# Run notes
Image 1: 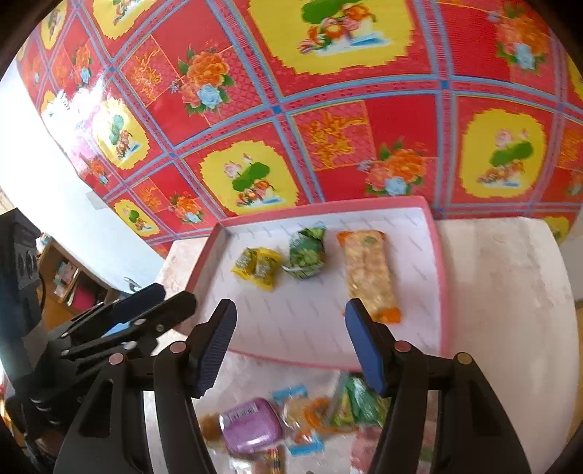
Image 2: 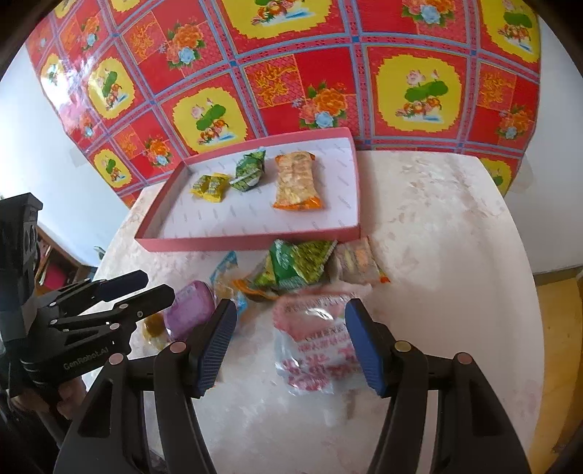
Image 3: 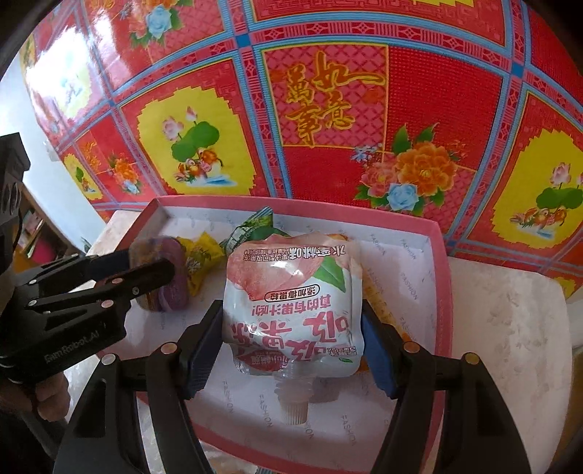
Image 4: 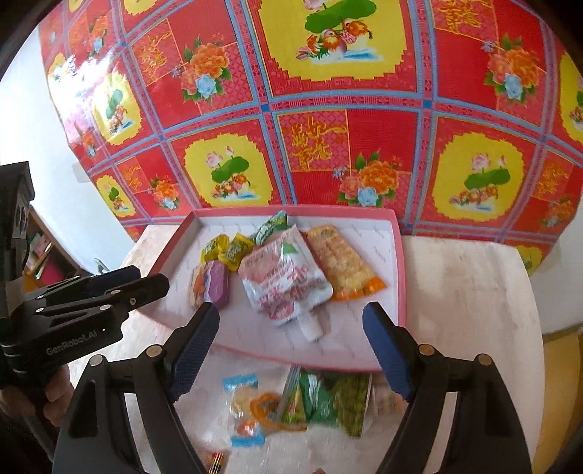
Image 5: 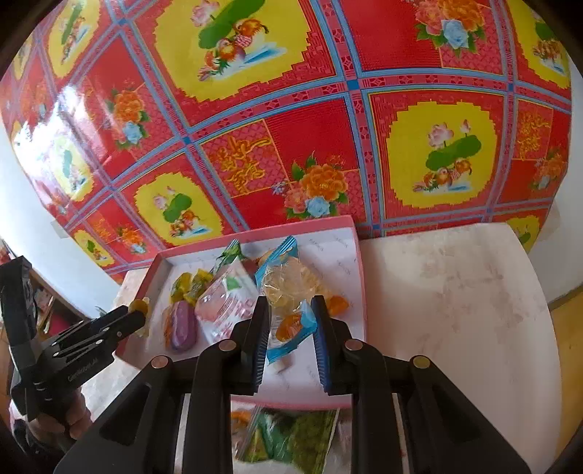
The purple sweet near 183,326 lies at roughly 8.1 in from the camera.
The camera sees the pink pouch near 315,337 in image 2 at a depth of 5.3 in.
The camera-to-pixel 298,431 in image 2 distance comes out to 4.7 in.
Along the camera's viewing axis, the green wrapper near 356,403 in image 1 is 4.9 in out.
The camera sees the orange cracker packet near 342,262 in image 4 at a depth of 8.3 in.
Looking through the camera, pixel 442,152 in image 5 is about 5.8 in away.
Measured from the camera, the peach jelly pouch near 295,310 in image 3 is 3.8 in away.
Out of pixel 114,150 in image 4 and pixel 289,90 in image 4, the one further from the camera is pixel 114,150 in image 4.
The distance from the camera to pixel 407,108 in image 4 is 5.8 in.
